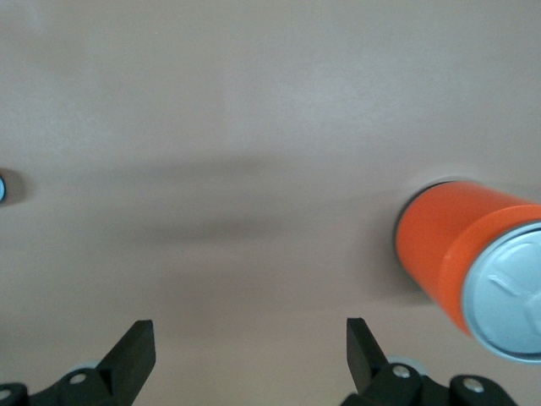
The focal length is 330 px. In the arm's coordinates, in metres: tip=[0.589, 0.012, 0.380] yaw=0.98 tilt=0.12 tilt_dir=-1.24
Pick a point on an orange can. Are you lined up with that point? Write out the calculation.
Orange can: pixel (468, 237)
Spot straight below the gripper: (280, 191)
Offset right in the image ≈ 0.217 m
Offset up in the image ≈ -0.022 m
Image right, in the arm's axes = (cos(yaw), sin(yaw)) = (cos(0.98), sin(0.98)) = (0.557, 0.830)
Image up, in the arm's axes = (-sin(yaw), cos(yaw)) = (-0.830, 0.557)
Move = offset right × image right + offset up × image up = 0.217 × (0.557, 0.830) + (-0.022) × (-0.830, 0.557) = (0.139, 0.168) m
Target = tip + move = (0.589, 0.012) + (0.139, 0.168) = (0.728, 0.180) m
Length of the move = √(0.139² + 0.168²) = 0.218 m
Lined up (within 0.02 m)? 0.218 ≥ 0.02, so no
